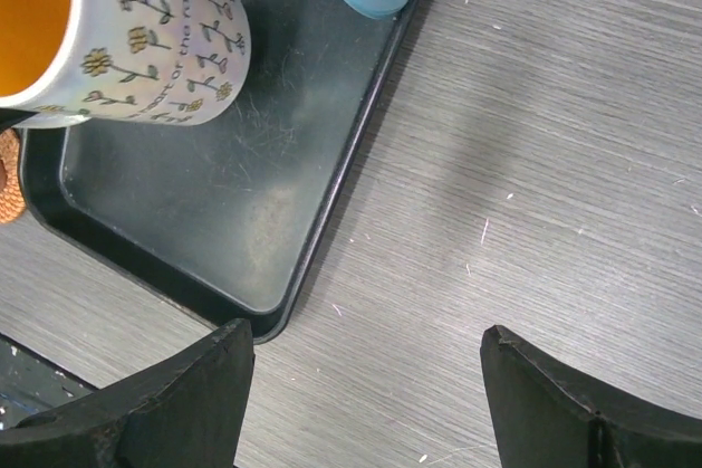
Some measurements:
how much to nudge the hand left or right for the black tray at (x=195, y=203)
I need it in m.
Left by 0.126 m
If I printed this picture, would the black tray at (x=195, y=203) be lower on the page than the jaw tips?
No
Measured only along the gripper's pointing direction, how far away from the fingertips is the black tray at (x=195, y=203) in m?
0.180 m
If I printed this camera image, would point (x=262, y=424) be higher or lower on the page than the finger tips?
Lower
